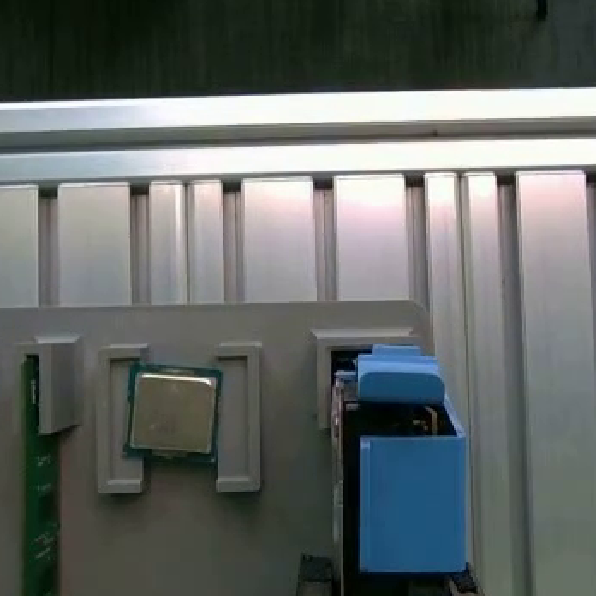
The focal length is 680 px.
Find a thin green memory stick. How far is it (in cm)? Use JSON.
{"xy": [40, 509], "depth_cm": 26.1}
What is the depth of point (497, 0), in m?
1.16
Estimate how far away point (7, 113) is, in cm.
29.1
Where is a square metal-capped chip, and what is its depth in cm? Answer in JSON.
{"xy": [172, 411], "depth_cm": 26.6}
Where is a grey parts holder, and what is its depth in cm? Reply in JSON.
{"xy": [259, 560], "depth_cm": 27.7}
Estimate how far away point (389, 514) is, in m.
0.13
